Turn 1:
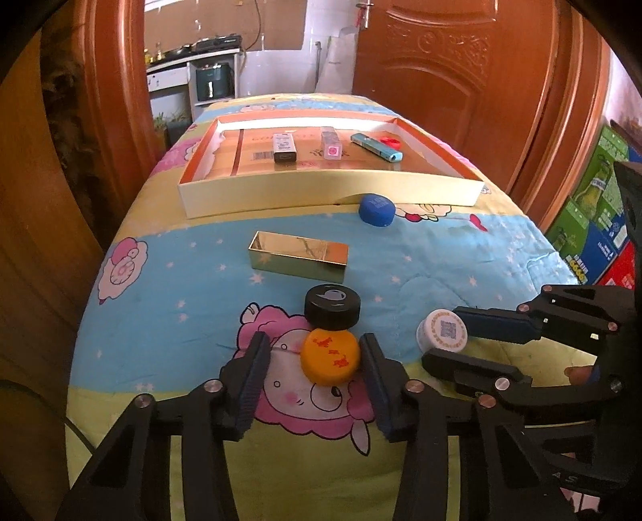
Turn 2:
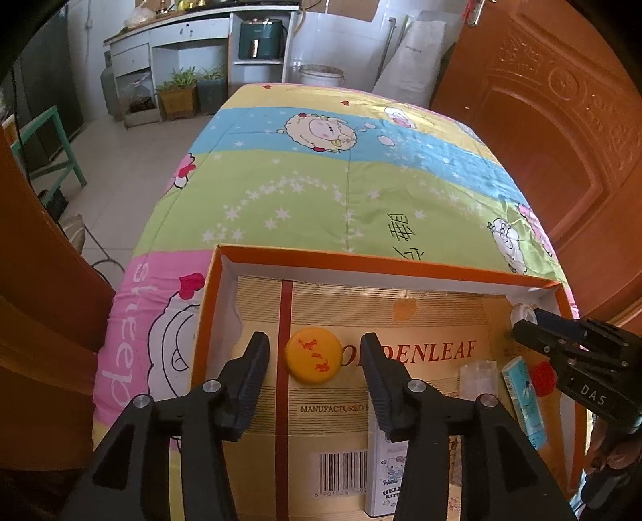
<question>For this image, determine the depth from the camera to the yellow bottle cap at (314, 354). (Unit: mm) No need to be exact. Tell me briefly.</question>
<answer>Somewhere near 118 mm.</answer>
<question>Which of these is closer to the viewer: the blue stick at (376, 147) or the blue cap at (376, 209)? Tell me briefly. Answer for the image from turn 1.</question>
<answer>The blue cap is closer.</answer>
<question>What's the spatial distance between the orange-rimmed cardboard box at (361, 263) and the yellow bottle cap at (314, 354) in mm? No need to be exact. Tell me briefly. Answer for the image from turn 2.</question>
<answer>It comes to 54 mm.</answer>
